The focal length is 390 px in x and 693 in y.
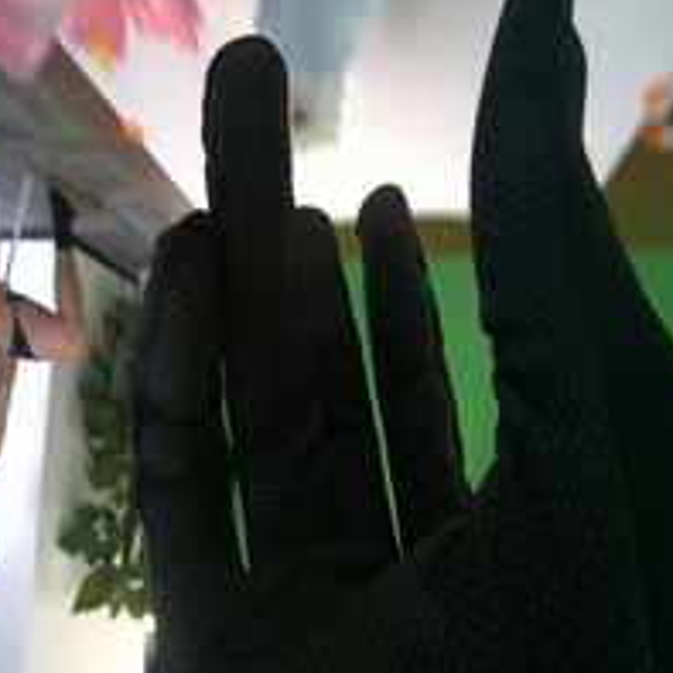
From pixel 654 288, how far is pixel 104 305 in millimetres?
3166

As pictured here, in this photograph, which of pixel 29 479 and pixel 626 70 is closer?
pixel 626 70

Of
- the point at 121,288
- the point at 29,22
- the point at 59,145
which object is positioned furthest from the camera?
the point at 121,288

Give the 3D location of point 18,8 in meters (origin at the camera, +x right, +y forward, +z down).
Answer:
(-0.105, 0.128, -0.061)

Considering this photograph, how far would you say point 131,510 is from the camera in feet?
8.900

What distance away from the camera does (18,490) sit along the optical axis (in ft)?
7.791

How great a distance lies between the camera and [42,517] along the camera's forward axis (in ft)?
7.871

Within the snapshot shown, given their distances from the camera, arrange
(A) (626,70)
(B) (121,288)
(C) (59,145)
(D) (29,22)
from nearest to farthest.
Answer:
(D) (29,22)
(A) (626,70)
(C) (59,145)
(B) (121,288)

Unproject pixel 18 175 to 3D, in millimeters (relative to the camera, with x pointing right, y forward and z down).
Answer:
(-1721, 2085, -489)

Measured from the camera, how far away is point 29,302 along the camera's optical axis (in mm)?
2079

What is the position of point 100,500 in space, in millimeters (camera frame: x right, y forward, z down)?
(-1635, 2660, 641)

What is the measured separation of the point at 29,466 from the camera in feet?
7.856

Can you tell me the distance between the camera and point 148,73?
20.4 centimetres

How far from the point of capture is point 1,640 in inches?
89.02

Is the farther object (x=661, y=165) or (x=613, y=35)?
(x=661, y=165)

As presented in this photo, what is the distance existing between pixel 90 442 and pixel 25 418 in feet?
1.200

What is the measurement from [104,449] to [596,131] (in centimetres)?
299.7

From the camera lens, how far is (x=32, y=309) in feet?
6.785

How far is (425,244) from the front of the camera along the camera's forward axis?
0.334 metres

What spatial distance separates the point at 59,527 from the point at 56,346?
80.0cm

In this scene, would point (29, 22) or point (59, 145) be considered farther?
point (59, 145)

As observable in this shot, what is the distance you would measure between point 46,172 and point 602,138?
8.387 feet

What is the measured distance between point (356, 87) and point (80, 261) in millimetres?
3085
